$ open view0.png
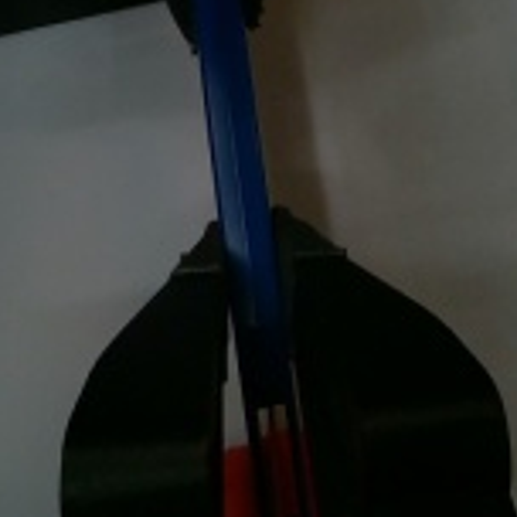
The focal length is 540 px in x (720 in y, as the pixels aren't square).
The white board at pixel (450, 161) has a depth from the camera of 176 mm.
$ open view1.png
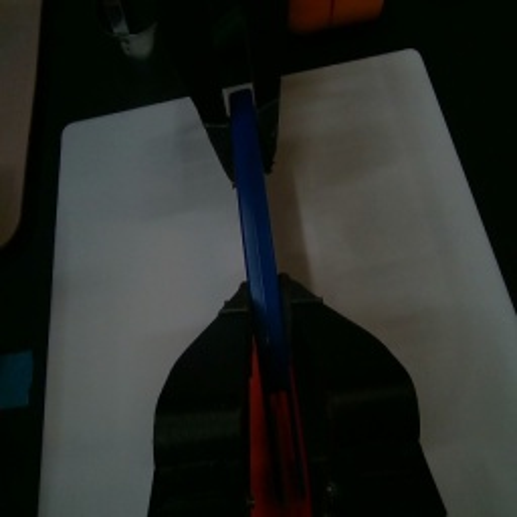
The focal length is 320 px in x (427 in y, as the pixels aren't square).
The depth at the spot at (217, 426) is 71 mm.
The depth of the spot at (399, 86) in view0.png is 180 mm.
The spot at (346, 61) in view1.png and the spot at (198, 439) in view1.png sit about 205 mm from each other.
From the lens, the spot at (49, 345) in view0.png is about 165 mm away.
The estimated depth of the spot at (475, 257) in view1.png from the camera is 172 mm.
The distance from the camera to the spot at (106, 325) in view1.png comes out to 172 mm.
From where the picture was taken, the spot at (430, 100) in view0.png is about 179 mm away.
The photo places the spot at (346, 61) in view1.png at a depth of 212 mm.
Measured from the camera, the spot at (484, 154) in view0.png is 176 mm away.
